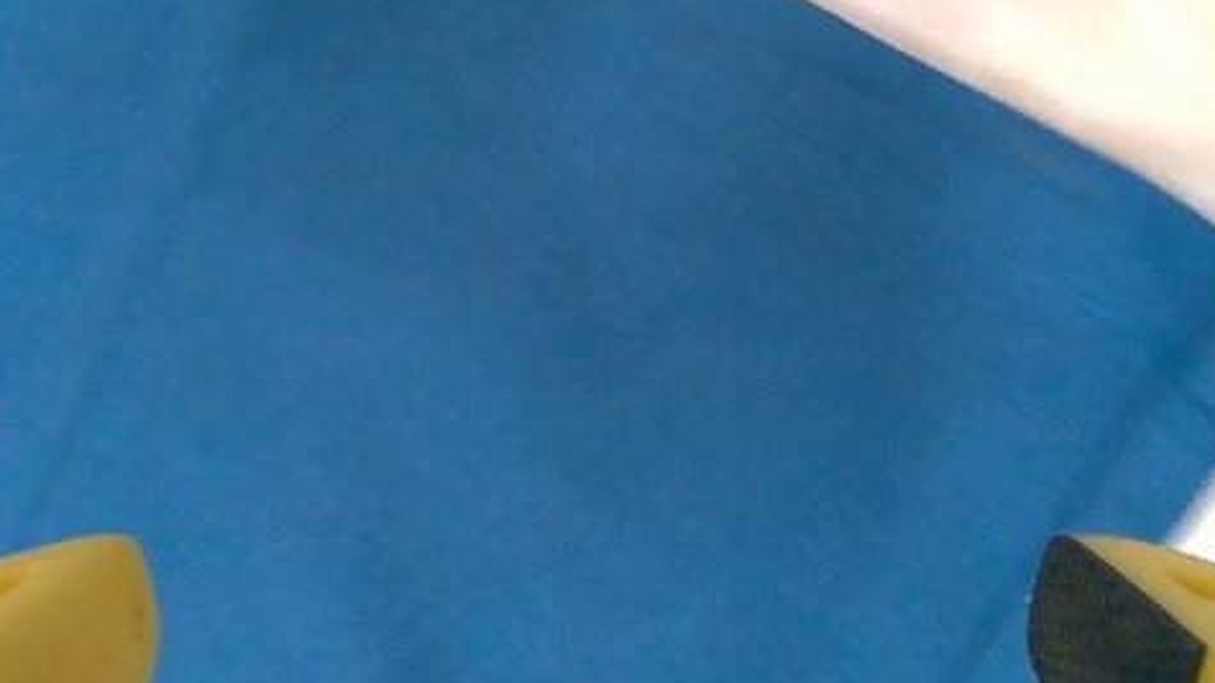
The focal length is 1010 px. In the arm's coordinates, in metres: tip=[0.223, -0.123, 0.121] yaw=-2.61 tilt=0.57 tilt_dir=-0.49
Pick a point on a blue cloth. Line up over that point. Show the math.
Blue cloth: pixel (589, 374)
Spot straight below the gripper: (774, 397)
Error right in the picture ≈ -0.038 m
Error up in the picture ≈ 0.003 m
Picture right, in the arm's axes = (cos(yaw), sin(yaw)) = (cos(-2.61), sin(-2.61)) = (-0.862, -0.507)
Picture up, in the arm's axes = (-sin(yaw), cos(yaw)) = (0.507, -0.862)
Move = error right × picture right + error up × picture up = -0.038 × (-0.862, -0.507) + 0.003 × (0.507, -0.862) = (0.034, 0.017) m
Goal = tip + move = (0.223, -0.123) + (0.034, 0.017) = (0.257, -0.106) m
Length of the move = √(0.034² + 0.017²) = 0.038 m
Already lined up (within 0.02 m)? 0.038 ≥ 0.02, so no
